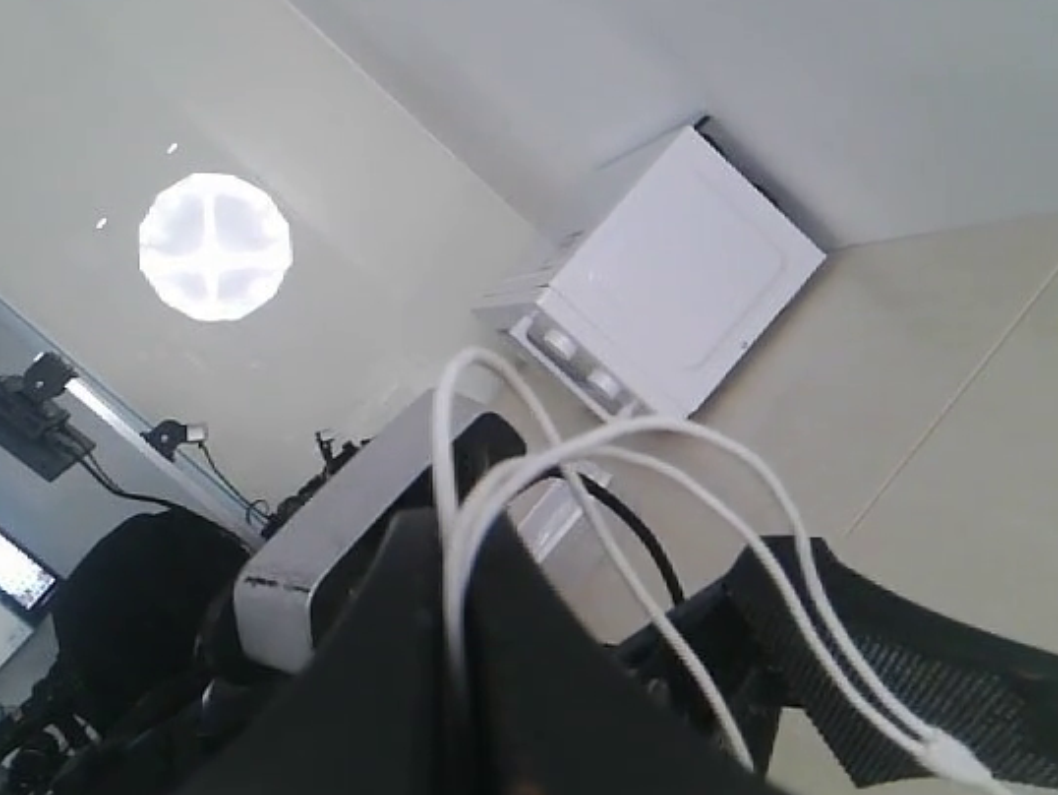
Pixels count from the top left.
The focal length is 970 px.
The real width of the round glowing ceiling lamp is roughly 1.1 feet.
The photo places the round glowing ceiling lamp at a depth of 7.2 feet.
